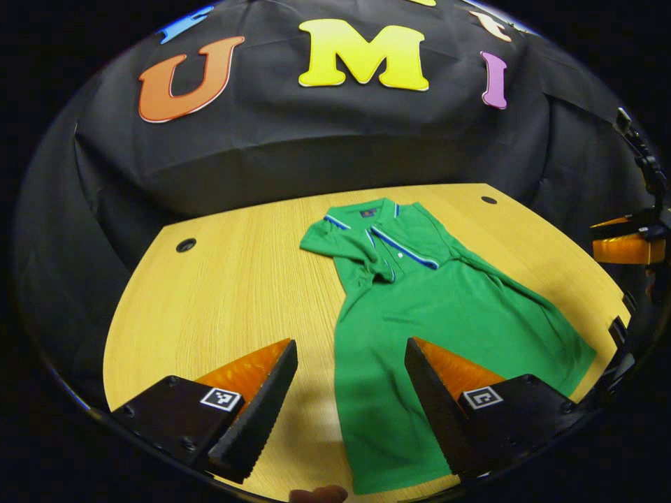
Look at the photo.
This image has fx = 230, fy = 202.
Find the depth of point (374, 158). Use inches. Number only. 20.9
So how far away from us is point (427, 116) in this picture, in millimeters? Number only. 466
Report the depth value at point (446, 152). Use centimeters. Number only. 54.7
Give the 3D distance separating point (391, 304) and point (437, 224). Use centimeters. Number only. 23.5
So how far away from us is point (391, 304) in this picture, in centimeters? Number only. 26.6
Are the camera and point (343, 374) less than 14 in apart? yes
